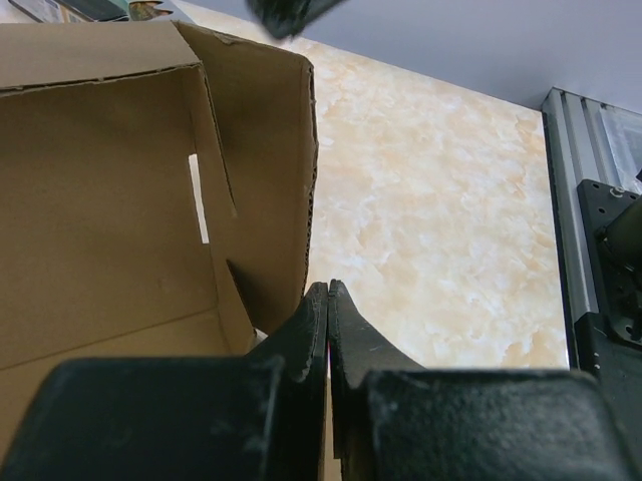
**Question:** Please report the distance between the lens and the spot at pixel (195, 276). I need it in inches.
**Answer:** About 9.0 inches

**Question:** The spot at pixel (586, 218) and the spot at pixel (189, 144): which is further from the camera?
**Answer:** The spot at pixel (586, 218)

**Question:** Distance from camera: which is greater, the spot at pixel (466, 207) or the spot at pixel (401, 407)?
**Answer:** The spot at pixel (466, 207)

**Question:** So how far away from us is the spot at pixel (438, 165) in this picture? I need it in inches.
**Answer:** About 16.3 inches

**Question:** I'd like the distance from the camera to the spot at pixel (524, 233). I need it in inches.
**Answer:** About 14.6 inches

